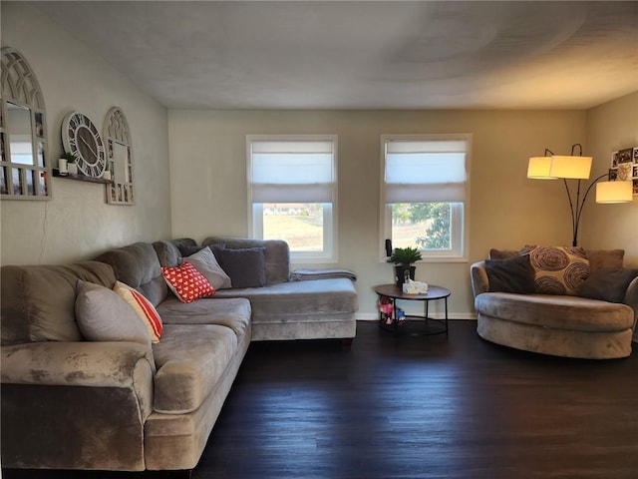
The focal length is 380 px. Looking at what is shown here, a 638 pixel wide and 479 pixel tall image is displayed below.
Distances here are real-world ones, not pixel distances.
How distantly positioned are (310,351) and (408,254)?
1428 millimetres

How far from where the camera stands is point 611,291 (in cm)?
327

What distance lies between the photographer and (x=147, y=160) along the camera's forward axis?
3.58 m

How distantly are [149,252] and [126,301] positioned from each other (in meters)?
0.83

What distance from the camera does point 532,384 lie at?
2.70 metres

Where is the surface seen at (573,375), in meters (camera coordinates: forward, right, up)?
(2.84, 1.91, -1.02)

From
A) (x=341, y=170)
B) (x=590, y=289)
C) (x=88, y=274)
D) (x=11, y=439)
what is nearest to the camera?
(x=11, y=439)

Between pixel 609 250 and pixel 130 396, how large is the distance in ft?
13.9

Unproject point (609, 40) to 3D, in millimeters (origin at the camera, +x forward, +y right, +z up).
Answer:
(2471, 1902, 1302)

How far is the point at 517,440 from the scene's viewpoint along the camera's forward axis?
6.70 ft

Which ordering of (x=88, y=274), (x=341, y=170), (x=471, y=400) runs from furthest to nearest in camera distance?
(x=341, y=170), (x=471, y=400), (x=88, y=274)

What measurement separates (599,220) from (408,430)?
3.42 metres

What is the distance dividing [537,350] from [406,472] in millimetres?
2014

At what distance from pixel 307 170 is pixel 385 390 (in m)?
2.48

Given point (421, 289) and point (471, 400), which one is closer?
point (471, 400)

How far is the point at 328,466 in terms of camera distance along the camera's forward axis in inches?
72.7

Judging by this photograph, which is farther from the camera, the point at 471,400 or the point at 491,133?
the point at 491,133

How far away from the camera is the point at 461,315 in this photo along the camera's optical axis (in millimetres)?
4301

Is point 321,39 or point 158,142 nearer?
point 321,39

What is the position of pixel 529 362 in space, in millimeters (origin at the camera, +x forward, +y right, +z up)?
(3072, 1716, -1002)

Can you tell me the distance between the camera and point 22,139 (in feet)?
6.48

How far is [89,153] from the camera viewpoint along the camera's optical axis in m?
2.55

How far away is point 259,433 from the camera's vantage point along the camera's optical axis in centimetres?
211
